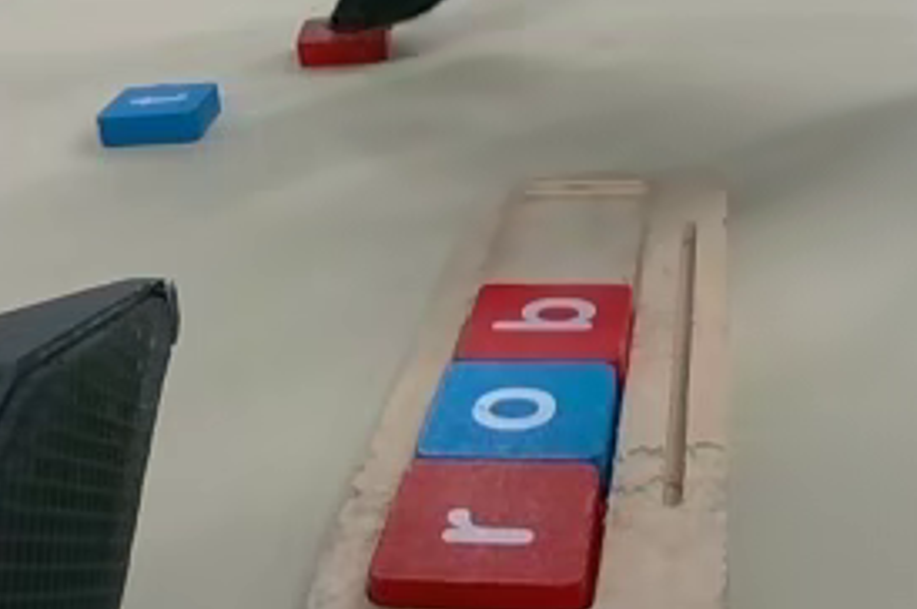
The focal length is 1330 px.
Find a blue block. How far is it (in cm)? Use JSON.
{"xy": [172, 112], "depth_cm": 36.8}
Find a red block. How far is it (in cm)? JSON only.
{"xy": [483, 537], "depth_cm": 18.8}
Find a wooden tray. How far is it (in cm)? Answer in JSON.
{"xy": [567, 229], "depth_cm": 29.1}
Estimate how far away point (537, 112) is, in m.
0.361
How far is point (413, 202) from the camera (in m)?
0.321
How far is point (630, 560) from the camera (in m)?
0.187
